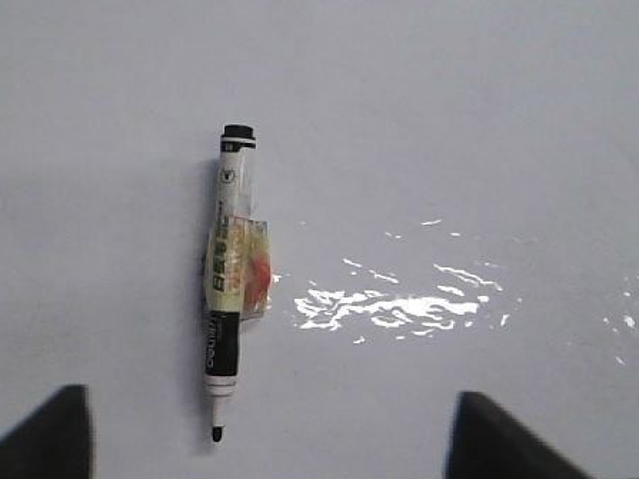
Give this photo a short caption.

Black-tipped marker on a shiny pale surface

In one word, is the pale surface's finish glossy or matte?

Glossy

Along the viewing direction, how far away is the point at (275,106)? Round it. Answer in a sentence.

The point at (275,106) is at a depth of 0.33 meters.

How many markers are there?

There is one marker.

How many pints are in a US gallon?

There are 8 US pints in a US gallon.

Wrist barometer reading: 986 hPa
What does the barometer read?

The wrist barometer reads 986 hPa.

